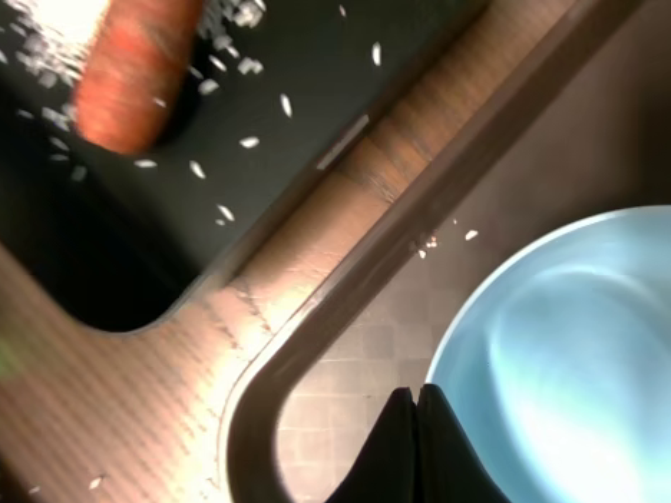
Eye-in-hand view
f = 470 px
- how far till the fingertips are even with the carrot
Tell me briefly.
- Approximately 3.4 inches.
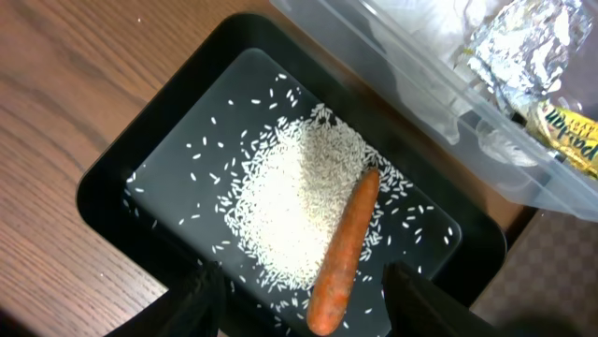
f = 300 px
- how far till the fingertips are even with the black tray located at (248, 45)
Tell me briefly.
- Approximately 7.5 inches.
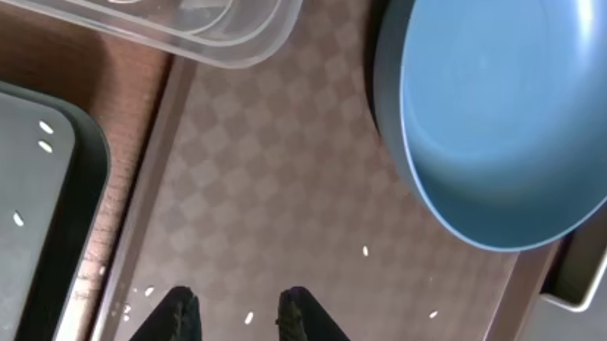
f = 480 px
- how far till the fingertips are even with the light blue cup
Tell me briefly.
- Approximately 8.8 inches.
